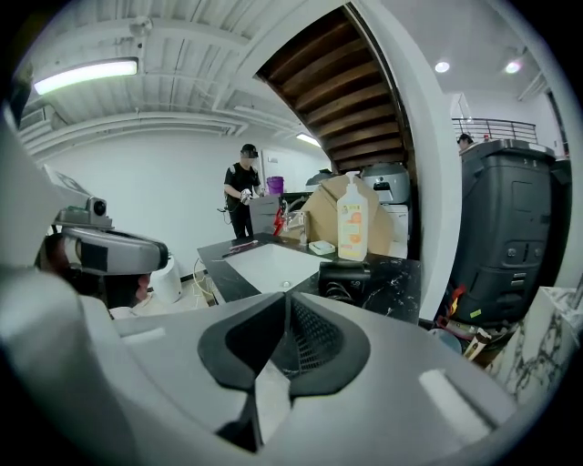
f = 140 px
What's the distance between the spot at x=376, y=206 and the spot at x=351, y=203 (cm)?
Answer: 37.6 cm
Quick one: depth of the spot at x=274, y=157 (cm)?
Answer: 303.9 cm
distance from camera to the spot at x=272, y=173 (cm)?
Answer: 306.7 cm
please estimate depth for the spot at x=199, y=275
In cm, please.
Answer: 194.2 cm
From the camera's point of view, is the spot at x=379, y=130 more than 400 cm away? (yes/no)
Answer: no
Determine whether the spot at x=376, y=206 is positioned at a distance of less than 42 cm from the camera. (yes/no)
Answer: no
